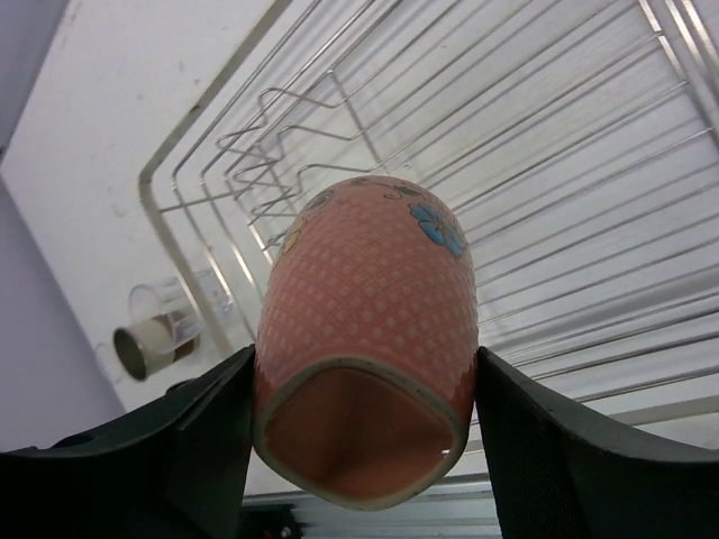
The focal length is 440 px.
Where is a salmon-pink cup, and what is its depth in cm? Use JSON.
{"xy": [367, 336], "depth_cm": 10.1}
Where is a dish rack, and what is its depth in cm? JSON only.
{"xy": [555, 118], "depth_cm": 30.0}
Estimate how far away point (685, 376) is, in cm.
30.7
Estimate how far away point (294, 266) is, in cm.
13.0
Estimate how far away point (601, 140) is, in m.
0.290
